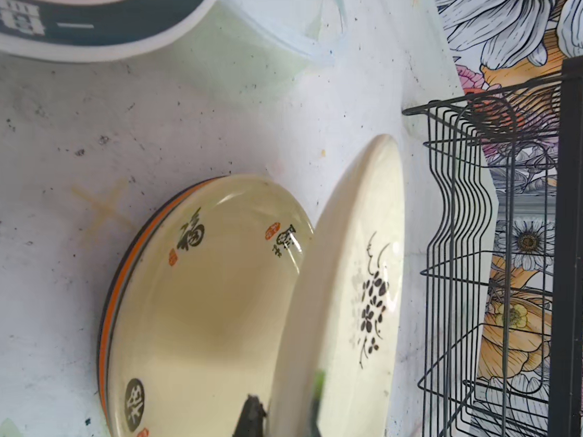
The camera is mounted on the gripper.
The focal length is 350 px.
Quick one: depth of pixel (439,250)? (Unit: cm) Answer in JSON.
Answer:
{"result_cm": 51.3}
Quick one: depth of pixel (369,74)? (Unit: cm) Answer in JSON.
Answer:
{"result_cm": 34.5}
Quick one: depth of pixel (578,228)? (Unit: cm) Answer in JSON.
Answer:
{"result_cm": 29.1}
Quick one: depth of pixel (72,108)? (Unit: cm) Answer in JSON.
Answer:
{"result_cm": 14.5}
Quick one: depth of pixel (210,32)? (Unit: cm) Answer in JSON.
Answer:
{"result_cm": 19.8}
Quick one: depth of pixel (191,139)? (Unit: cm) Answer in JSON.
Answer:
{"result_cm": 19.1}
